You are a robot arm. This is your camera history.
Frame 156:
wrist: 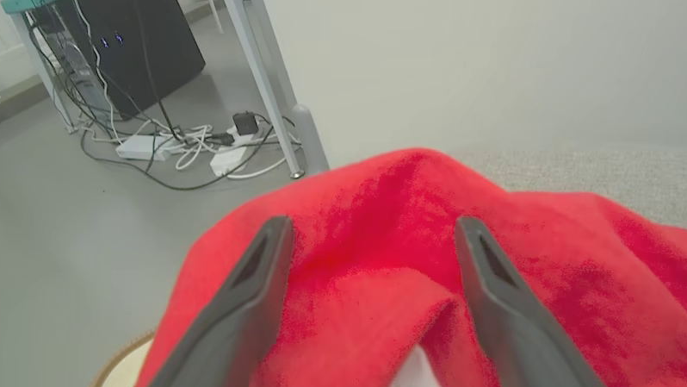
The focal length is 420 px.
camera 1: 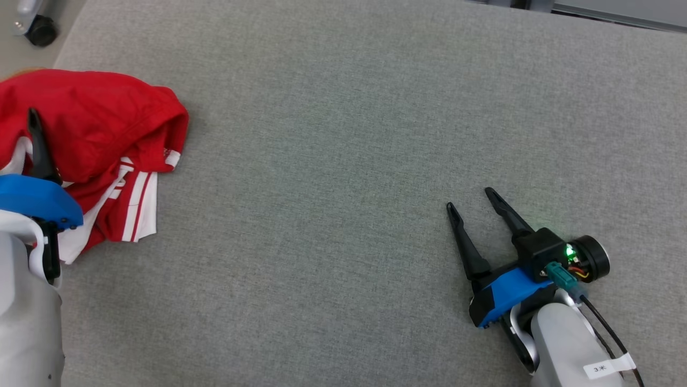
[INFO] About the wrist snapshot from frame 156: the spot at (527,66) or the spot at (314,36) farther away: spot at (314,36)
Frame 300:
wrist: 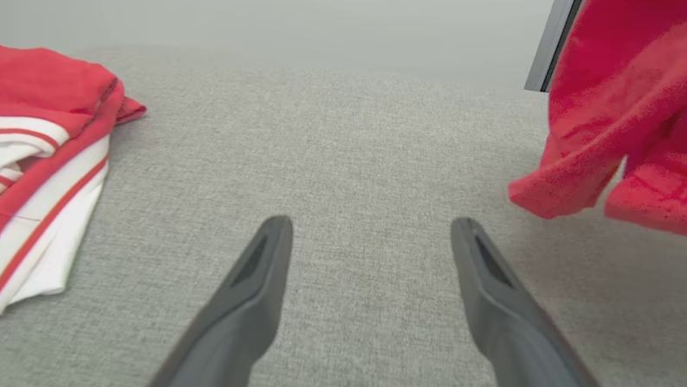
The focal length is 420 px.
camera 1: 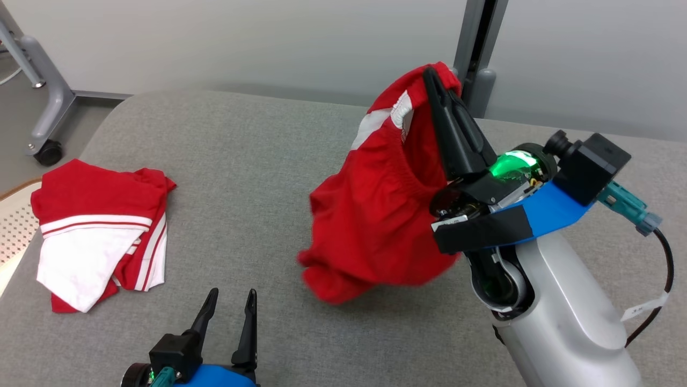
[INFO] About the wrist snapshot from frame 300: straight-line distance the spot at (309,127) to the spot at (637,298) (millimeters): 217
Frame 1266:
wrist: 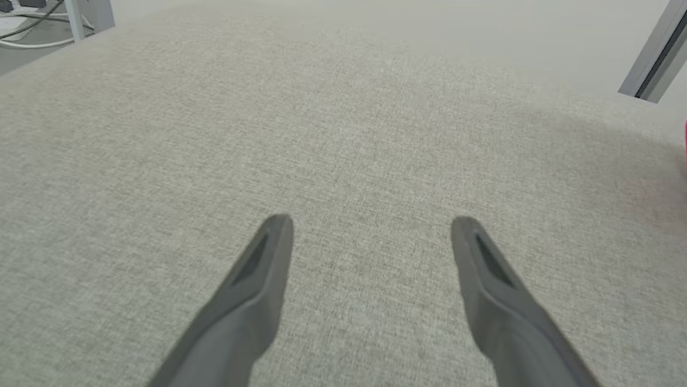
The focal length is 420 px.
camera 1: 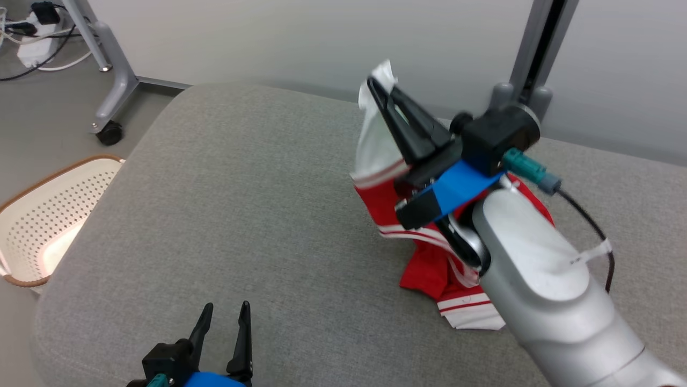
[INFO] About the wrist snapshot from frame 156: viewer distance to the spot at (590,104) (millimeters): 547
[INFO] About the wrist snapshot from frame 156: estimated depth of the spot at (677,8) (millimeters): 430
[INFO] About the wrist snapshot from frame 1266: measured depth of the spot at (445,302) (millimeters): 173
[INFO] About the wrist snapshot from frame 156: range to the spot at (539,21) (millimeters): 519
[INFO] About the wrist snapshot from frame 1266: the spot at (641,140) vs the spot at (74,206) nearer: spot at (74,206)
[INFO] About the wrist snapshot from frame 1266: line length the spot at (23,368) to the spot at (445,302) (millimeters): 154
